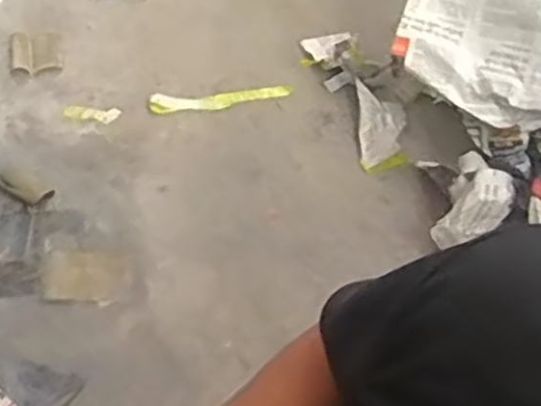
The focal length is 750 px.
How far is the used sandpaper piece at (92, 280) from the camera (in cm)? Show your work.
Edge pixels: (40, 273), (133, 280)
True size ≈ 12.3 cm
Size in the image = √((133 − 40)² + (280 − 273)²) = 93 px
Distance = focal length × true size / size in the image = 750 × 12.3 / 93 = 99.2 cm
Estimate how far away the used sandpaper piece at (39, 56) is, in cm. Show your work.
Edge pixels: (9, 53), (62, 53)
True size ≈ 8.1 cm
Size in the image = 62 − 9 = 53 px
Distance = focal length × true size / size in the image = 750 × 8.1 / 53 = 114.6 cm
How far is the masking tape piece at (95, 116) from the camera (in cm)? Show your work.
Edge pixels: (63, 112), (120, 115)
True size ≈ 8.6 cm
Size in the image = √((120 − 63)² + (115 − 112)²) = 57 px
Distance = focal length × true size / size in the image = 750 × 8.6 / 57 = 113.2 cm
